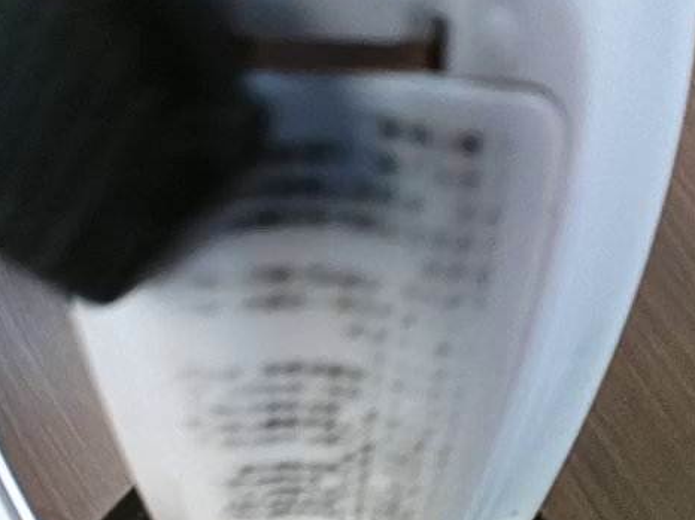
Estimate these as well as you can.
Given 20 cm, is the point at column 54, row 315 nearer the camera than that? No
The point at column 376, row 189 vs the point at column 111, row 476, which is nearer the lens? The point at column 376, row 189
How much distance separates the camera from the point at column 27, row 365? 28.2 cm
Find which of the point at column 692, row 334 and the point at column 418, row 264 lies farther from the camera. The point at column 692, row 334
